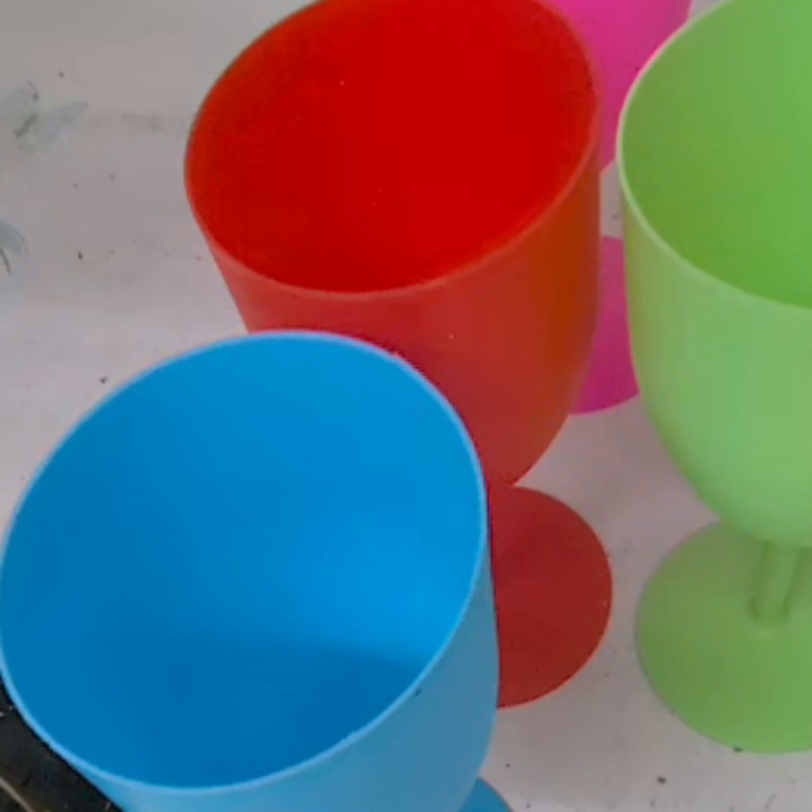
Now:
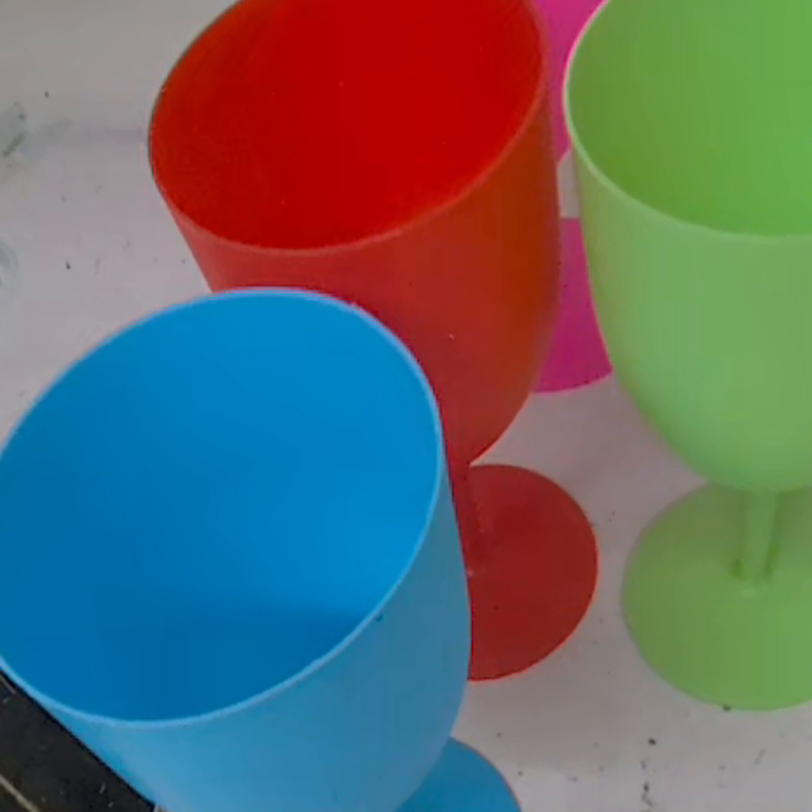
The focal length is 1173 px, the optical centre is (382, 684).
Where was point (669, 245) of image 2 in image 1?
[719, 308]
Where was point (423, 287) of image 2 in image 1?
[464, 333]
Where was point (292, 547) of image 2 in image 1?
[315, 583]
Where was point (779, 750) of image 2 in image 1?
[790, 795]
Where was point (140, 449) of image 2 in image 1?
[168, 485]
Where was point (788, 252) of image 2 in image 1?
out of view
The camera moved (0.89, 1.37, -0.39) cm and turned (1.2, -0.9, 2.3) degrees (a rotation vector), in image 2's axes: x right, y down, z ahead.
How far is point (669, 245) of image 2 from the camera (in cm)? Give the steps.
Match in image 1: (719, 308)
Lens distortion: small, but non-square pixels can throw off triangulation
Estimated depth ≈ 20.3 cm
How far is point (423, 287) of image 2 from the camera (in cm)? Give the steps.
Match in image 1: (464, 333)
Lens distortion: small, but non-square pixels can throw off triangulation
Estimated depth ≈ 22.6 cm
